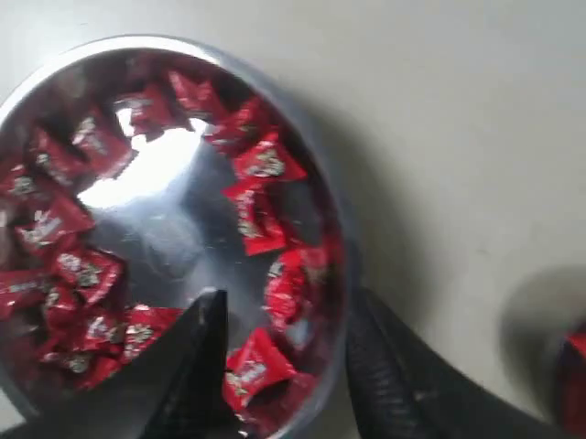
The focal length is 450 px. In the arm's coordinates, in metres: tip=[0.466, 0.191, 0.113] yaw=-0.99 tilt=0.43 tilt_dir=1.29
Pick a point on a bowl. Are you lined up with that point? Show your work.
Bowl: pixel (56, 74)
Going straight down, the gripper lands at: (343, 264)
Gap right in the image ≈ -0.160 m
Gap up in the image ≈ 0.094 m
Image right, in the arm's axes = (cos(yaw), sin(yaw)) = (cos(-0.99), sin(-0.99)) = (0.549, -0.836)
Image up, in the arm's axes = (-sin(yaw), cos(yaw)) = (0.836, 0.549)
Move = gap right · image right + gap up · image up = -0.160 · (0.549, -0.836) + 0.094 · (0.836, 0.549) = (-0.009, 0.185) m
Goal = tip + move = (0.466, 0.191) + (-0.009, 0.185) = (0.457, 0.376) m
Length of the move = √((-0.009)² + 0.185²) = 0.185 m
Lined up (within 0.02 m)? 0.185 ≥ 0.02, so no
